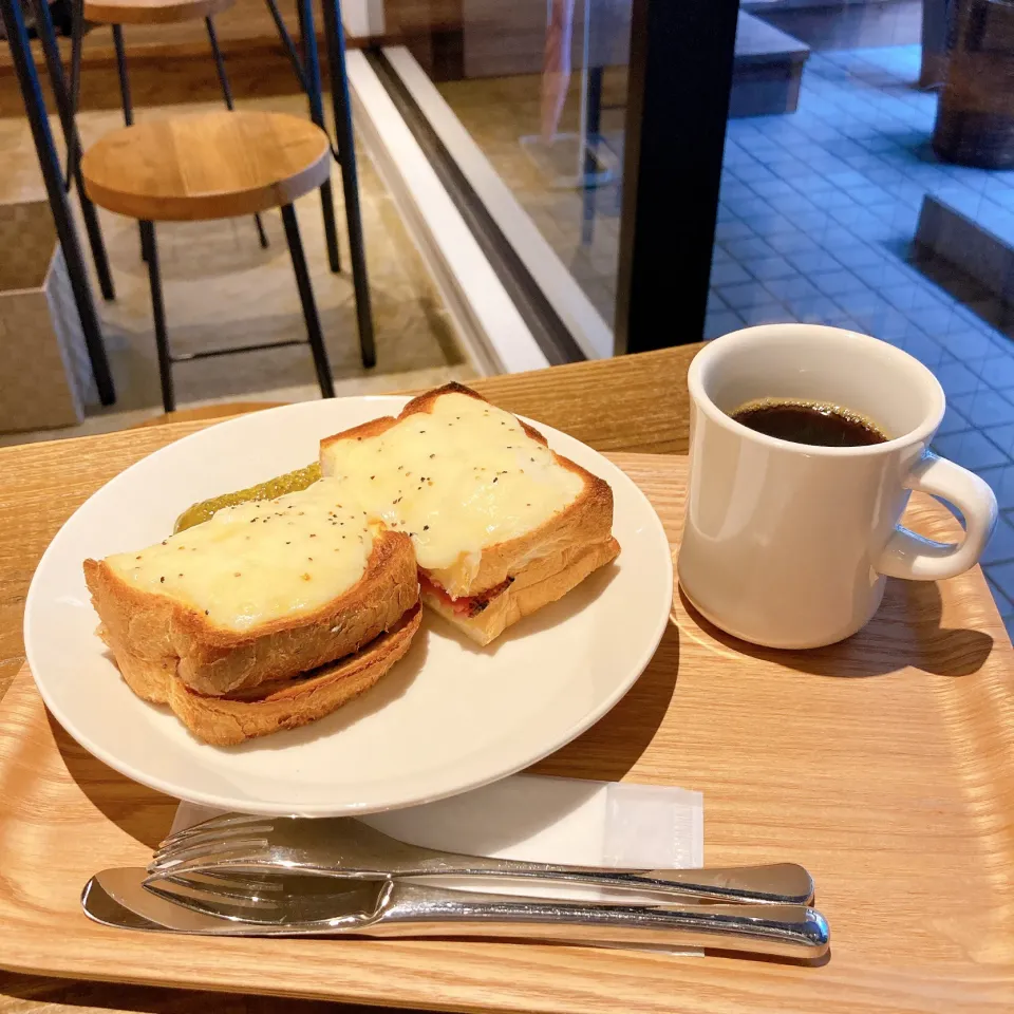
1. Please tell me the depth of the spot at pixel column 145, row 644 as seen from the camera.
about 45.7 centimeters
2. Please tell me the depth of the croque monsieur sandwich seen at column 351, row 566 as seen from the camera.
about 47.4 centimeters
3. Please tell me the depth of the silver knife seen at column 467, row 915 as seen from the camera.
about 41.3 centimeters
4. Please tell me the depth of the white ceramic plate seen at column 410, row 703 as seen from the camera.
about 46.6 centimeters
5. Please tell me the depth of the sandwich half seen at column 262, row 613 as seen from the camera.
about 46.0 centimeters
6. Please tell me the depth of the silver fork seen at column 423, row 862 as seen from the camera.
about 42.5 centimeters
